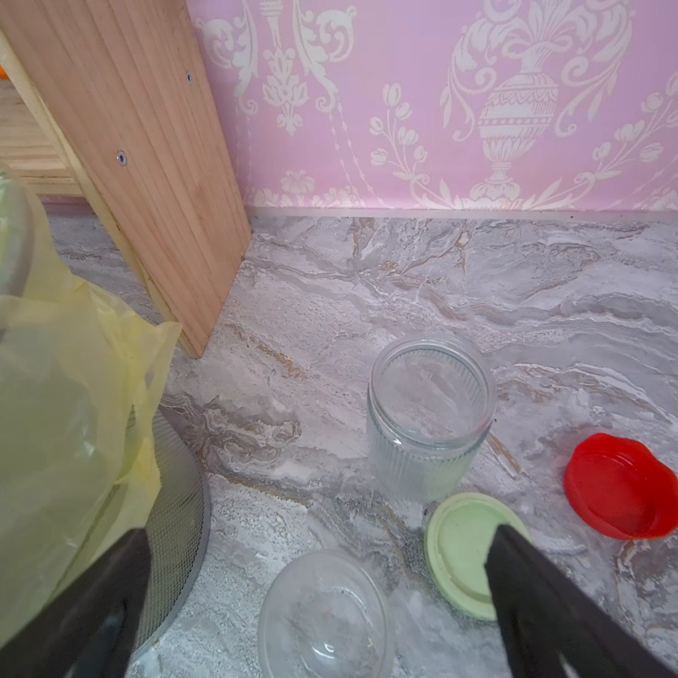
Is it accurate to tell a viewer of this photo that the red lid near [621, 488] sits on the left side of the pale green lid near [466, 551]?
no
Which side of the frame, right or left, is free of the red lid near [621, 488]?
left
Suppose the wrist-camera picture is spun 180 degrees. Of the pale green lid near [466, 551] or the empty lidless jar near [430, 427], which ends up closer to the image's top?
the pale green lid
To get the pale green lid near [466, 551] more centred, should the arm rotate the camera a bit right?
yes
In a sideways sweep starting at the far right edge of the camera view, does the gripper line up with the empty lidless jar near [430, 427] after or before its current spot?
before
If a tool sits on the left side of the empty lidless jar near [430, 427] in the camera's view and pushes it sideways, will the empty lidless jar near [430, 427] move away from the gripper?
yes
